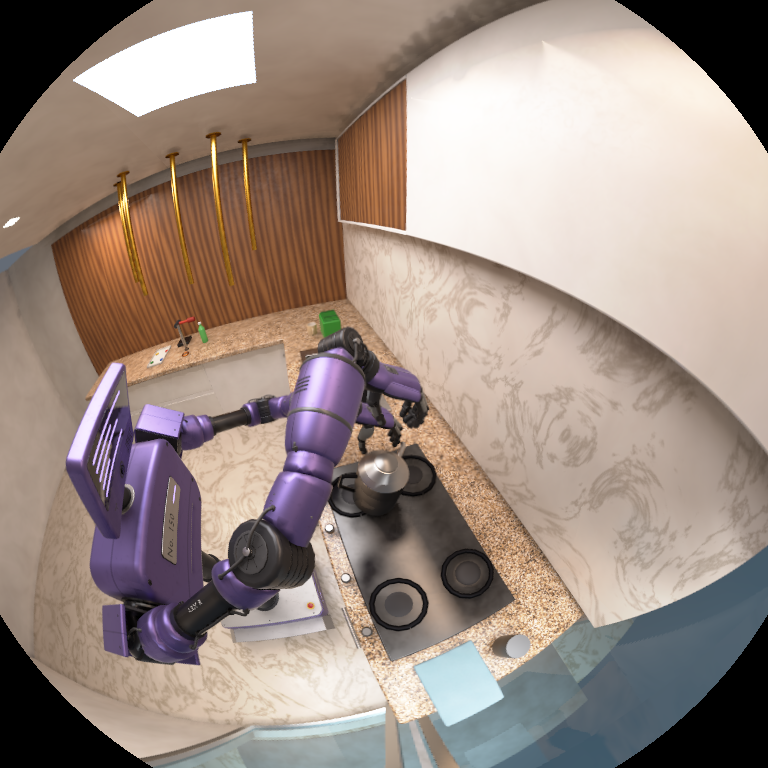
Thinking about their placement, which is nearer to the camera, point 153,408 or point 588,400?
point 588,400

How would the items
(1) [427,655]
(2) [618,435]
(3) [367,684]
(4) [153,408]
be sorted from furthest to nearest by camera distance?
1. (3) [367,684]
2. (4) [153,408]
3. (1) [427,655]
4. (2) [618,435]

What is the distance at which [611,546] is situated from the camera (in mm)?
506

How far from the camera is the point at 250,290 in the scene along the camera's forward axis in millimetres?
2514

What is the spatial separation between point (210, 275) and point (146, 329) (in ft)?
3.382

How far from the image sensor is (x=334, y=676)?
91.9 cm

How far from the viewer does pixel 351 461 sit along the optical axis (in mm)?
1256

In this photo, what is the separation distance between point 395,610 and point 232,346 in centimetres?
234.6

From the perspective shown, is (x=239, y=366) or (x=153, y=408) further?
(x=239, y=366)

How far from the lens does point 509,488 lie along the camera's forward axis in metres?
1.000

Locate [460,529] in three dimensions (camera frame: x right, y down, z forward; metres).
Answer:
(0.309, 0.589, 0.954)

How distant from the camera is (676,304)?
250 mm

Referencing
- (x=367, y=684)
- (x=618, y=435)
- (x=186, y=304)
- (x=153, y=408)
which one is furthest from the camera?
(x=186, y=304)

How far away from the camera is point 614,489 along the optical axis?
0.517 metres

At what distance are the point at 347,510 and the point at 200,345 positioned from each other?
225.8cm

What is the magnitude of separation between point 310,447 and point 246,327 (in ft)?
8.329

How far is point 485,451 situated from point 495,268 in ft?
2.535

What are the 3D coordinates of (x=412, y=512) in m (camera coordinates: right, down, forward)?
(0.118, 0.532, 1.028)

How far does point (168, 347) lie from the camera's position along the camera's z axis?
2.251 meters

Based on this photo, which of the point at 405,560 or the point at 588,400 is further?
the point at 405,560

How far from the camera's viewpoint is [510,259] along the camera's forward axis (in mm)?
619

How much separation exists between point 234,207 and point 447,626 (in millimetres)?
3307

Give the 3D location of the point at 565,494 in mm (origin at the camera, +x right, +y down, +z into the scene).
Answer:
(603, 367, 704)
